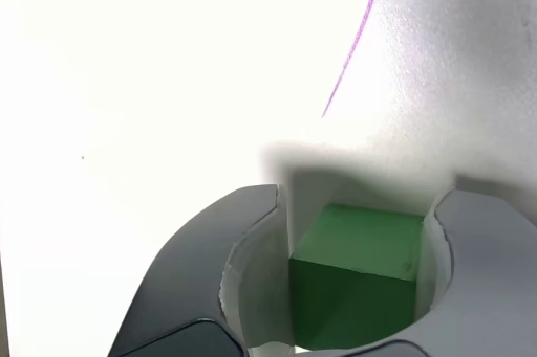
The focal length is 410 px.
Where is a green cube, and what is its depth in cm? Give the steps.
Location: (355, 264)
Edges: (289, 273), (416, 286)
Size in the image = √((416 − 289)² + (286 − 273)²) = 128 px
Actual size ≈ 3.6 cm
Distance = focal length × actual size ÷ size in the image = 410 × 3.6 ÷ 128 = 11.5 cm
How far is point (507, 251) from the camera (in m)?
0.08
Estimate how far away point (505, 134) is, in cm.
12.4
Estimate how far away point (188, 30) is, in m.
0.15
